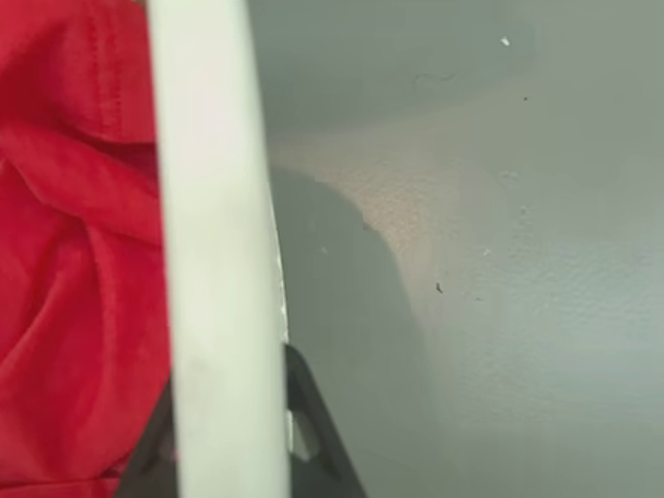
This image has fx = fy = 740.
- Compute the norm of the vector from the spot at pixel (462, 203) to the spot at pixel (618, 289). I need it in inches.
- about 2.0in
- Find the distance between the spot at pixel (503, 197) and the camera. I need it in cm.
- about 22.8cm
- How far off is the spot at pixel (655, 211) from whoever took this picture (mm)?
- about 222mm
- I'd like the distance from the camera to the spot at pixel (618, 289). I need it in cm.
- about 22.0cm
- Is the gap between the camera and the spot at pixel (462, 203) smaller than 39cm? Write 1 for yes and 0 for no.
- 1
